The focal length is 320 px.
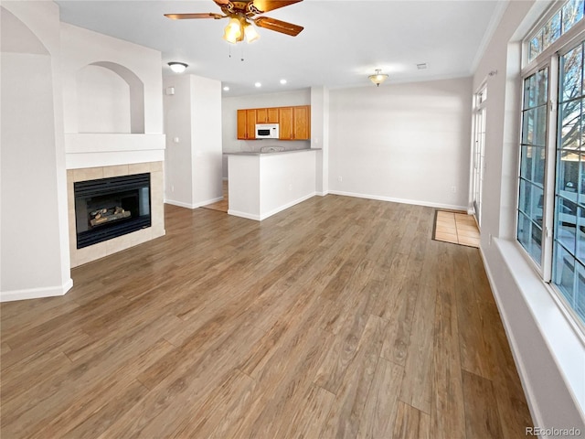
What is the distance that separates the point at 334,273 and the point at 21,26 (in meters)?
3.58

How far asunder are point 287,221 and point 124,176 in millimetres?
2640

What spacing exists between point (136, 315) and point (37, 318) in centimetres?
80

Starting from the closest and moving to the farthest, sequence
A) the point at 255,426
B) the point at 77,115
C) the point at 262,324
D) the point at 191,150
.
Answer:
the point at 255,426, the point at 262,324, the point at 77,115, the point at 191,150

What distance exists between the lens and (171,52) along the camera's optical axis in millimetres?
4566

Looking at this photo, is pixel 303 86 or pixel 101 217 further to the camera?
pixel 303 86

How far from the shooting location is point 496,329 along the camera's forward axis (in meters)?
2.45

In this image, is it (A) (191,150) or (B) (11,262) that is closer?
(B) (11,262)

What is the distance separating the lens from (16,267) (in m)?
2.92

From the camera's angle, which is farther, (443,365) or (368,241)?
(368,241)

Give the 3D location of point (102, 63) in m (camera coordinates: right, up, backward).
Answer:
(-2.37, 1.95, -3.96)

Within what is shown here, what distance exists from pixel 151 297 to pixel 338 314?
1.75 metres

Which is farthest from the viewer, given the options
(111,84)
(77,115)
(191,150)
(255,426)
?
(191,150)

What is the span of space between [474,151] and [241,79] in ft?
15.8

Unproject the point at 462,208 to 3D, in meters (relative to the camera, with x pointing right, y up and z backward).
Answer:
(3.55, 0.22, -6.59)

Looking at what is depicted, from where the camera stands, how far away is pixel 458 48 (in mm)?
4383

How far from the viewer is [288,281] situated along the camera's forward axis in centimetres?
334

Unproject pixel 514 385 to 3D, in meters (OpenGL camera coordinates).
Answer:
(1.32, -0.99, -1.88)

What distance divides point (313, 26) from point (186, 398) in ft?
12.4

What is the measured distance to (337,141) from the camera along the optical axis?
25.6 ft

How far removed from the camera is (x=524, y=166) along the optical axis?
2.67 m

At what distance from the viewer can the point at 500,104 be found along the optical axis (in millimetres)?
2984

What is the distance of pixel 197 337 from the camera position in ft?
7.78
